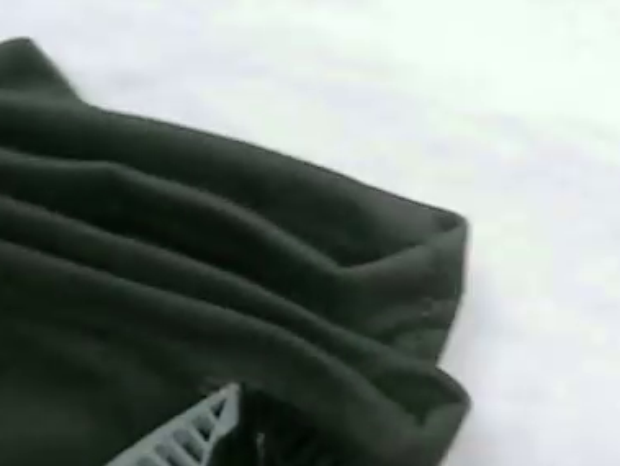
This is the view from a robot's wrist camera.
**How far from the camera would you say the point at (134,463) is in centimetres? Number only.**
10.3

**What distance is there between the point at (363,174) and the point at (352,123) in centimetres? Number only.**
1.1

**Can you tell how far the black shirt located at (15,290) is from the camera in centimetres? Number only.**
15.2

**Find the distance between the point at (571,221) and the camera. (Unit: centimetres) Number only.**
16.2

**the camera and the point at (352,123) less than 20cm apart? Answer yes or no.**
Yes.

**depth of the point at (349,182)
(Unit: centimetres) Number only.**
15.3

**Tell me how far it is between the point at (349,182) and the black shirt located at (15,290). (Unit: centimetres) Number only.**
7.3

